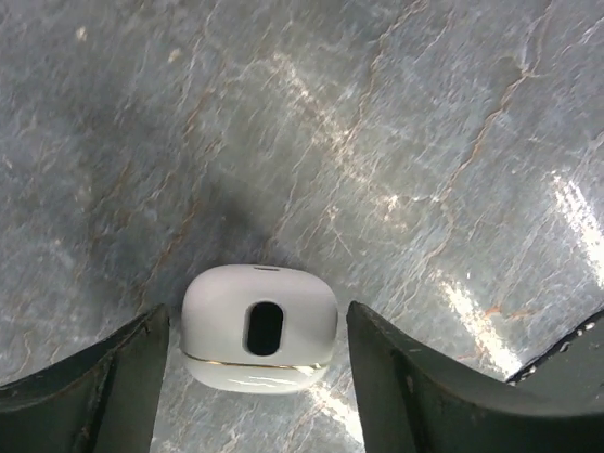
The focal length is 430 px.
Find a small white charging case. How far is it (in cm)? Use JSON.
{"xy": [258, 322], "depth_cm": 13.8}
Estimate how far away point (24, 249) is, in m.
0.14
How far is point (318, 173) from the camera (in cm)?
14.8
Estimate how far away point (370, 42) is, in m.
0.14
